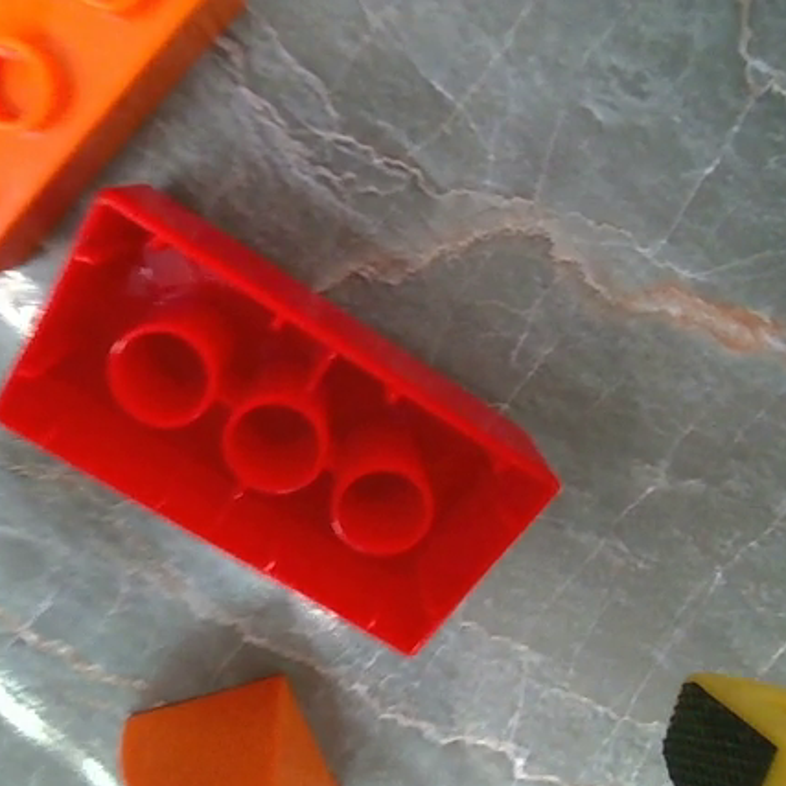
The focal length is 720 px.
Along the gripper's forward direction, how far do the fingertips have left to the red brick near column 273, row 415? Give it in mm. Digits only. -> 16
